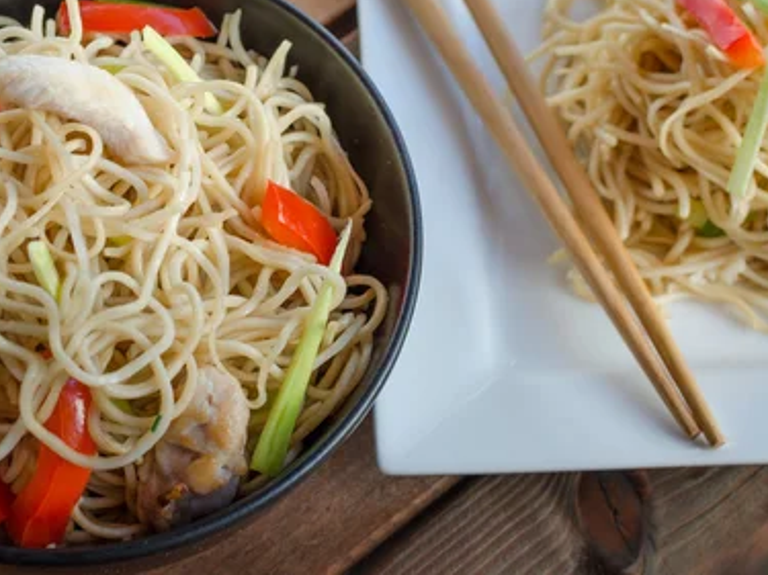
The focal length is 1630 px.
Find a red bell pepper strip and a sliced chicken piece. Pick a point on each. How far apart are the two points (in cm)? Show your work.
Red bell pepper strip: pixel (56, 475), depth ≈ 35.3 cm
Sliced chicken piece: pixel (80, 101), depth ≈ 36.9 cm
Offset in the image plane ≈ 8.2 cm
Depth offset = 36.9 − 35.3 = 1.6 cm
Distance = √(offset in the image plane² + depth offset²) = √(8.2² + 1.6²) = 8.4 cm
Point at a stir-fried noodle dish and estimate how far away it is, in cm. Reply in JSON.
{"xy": [66, 275], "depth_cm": 36.5}
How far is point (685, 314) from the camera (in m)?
0.441
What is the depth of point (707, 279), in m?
0.450
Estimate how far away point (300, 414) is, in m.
0.382
